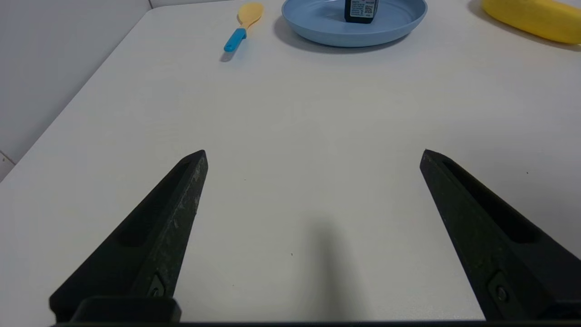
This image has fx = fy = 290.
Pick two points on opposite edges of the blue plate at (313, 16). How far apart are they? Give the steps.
Physical size ≈ 16.1 cm
Edges: (288, 23), (418, 23)
Apparent size = 418 - 288 = 130 px
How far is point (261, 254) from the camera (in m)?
0.186
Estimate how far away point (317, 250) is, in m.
0.185
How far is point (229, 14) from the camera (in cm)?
48.4
